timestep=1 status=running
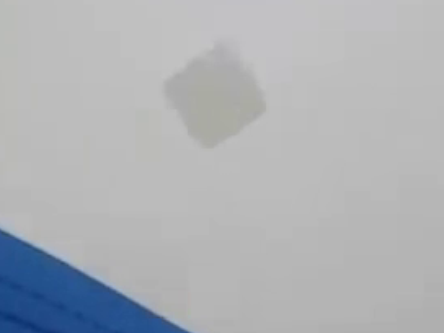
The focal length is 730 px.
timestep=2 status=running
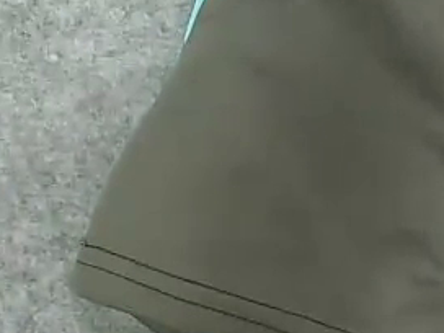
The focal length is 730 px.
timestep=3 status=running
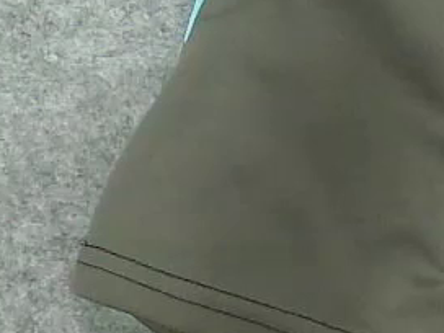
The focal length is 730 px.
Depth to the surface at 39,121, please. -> I'd say 31.8 cm.
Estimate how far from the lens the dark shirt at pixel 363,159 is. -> It's roughly 26.5 cm from the lens.
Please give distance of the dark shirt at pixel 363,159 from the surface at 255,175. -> I'd say 4.0 cm.
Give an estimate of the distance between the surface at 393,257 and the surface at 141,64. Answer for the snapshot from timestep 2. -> Best guess: 14.3 cm.
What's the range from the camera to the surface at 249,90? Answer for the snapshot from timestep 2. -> It's roughly 27.8 cm from the lens.
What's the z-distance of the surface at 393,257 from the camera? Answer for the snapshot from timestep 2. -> Approximately 25.2 cm.
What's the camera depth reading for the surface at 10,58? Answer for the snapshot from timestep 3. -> Maybe 32.3 cm.
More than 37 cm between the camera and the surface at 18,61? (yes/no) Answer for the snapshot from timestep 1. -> Yes.
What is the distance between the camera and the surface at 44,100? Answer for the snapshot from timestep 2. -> About 32.0 cm.
